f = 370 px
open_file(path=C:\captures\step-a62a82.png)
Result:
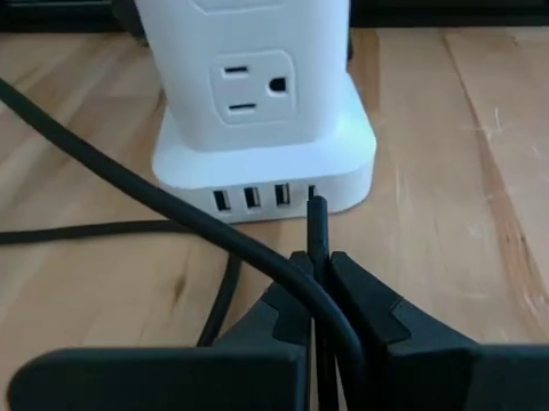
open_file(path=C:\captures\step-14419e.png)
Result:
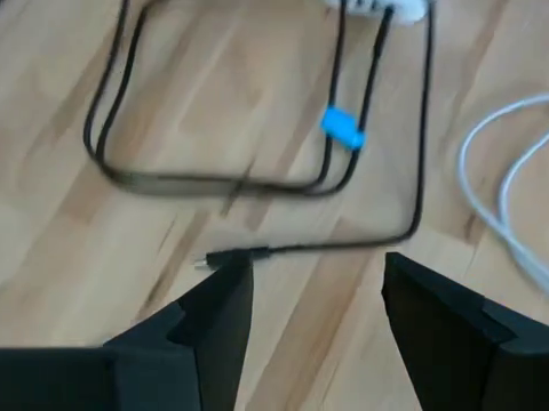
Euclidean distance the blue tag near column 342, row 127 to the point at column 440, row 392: 189 millimetres
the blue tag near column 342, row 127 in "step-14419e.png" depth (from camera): 240 millimetres
